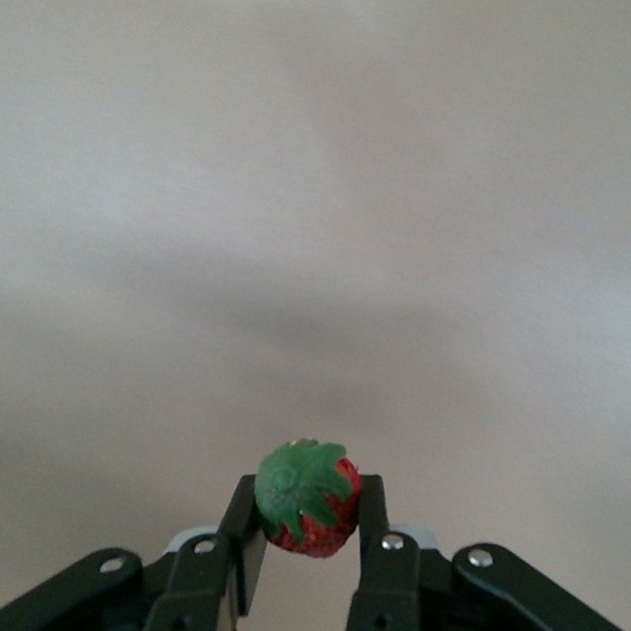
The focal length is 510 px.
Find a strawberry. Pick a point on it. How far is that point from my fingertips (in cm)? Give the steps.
Where the fingertips would meet: pixel (311, 502), depth ≈ 16.4 cm
Strawberry: pixel (308, 500), depth ≈ 13.5 cm
Forward = object depth − fingertip depth = 13.5 − 16.4 = -2.9 cm
Right of the fingertips ≈ 0.1 cm
Down from the fingertips ≈ -1.1 cm
Straight-line distance = √(forward² + right² + down²) = √((-2.9)² + 0.1² + (-1.1)²) = 3.1 cm
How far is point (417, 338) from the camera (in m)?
0.346
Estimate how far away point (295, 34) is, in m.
0.370
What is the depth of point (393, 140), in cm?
35.1
